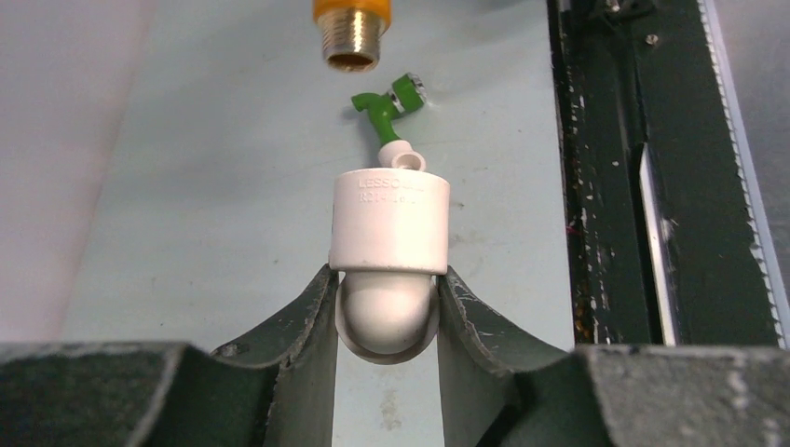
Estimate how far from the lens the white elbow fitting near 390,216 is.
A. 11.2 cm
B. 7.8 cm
A
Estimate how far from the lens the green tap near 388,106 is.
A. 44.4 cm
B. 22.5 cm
A
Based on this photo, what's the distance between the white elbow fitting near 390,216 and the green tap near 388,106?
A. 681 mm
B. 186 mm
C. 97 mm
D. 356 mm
D
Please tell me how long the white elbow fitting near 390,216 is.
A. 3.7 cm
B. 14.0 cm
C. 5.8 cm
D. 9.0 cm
C
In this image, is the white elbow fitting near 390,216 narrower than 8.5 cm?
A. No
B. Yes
B
